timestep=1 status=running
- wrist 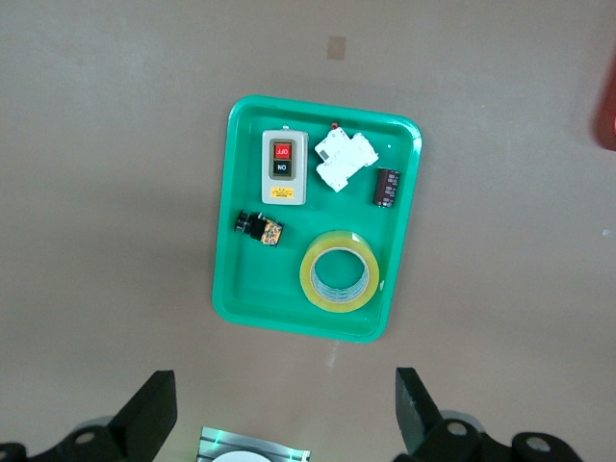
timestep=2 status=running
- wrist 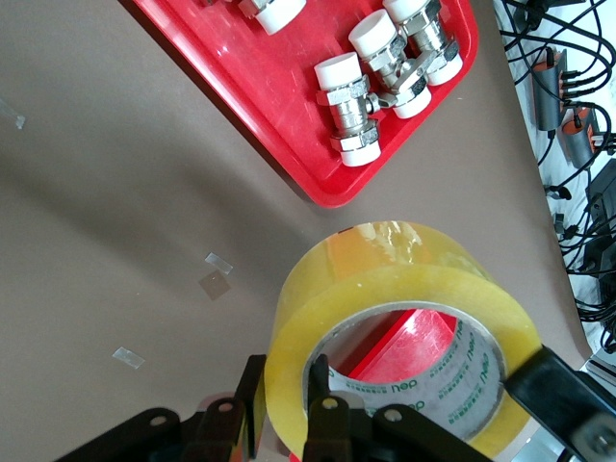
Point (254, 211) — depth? ~0.390 metres.
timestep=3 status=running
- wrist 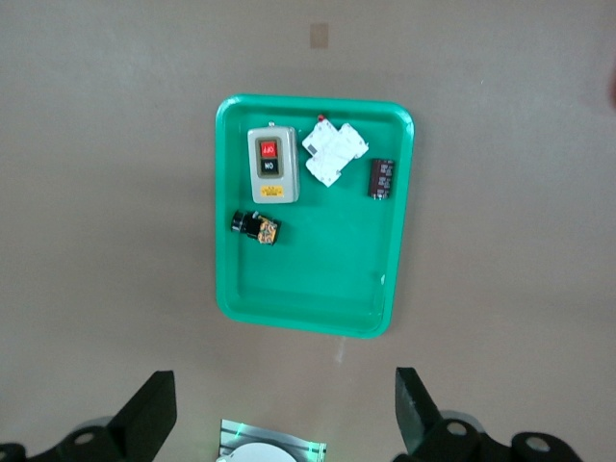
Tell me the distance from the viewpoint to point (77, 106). ~0.557 metres.
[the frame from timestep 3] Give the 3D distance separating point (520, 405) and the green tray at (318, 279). ~0.372 metres.
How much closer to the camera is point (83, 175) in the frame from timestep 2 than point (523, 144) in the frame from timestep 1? 0.211 metres.
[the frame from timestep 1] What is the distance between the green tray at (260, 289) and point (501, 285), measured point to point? ~0.370 metres.
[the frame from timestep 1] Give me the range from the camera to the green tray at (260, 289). ~0.584 metres.
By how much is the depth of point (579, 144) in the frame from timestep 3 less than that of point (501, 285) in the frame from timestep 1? 0.096 metres.
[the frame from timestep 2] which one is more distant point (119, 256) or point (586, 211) Point (586, 211).
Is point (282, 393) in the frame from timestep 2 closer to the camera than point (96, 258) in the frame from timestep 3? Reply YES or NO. YES.
